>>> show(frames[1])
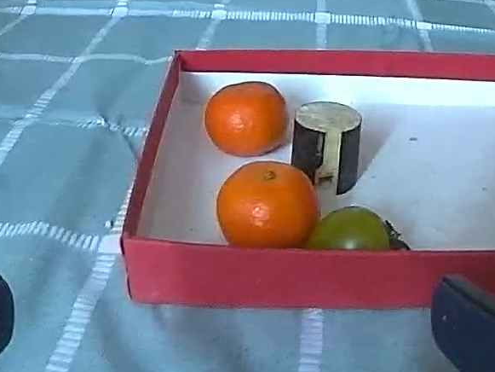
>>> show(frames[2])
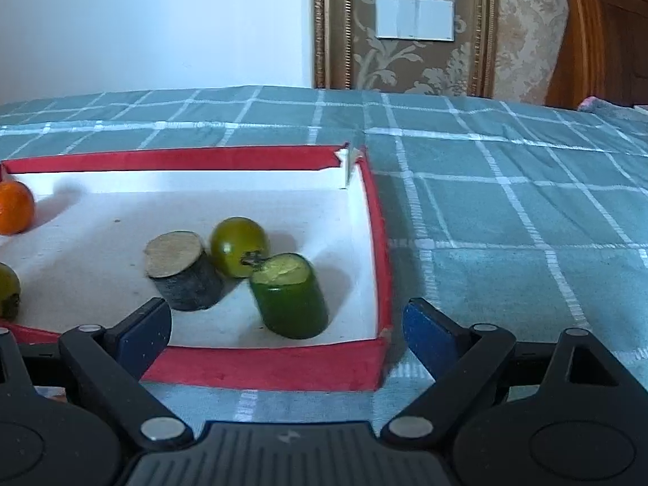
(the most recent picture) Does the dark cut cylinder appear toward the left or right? left
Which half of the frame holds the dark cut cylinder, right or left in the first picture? right
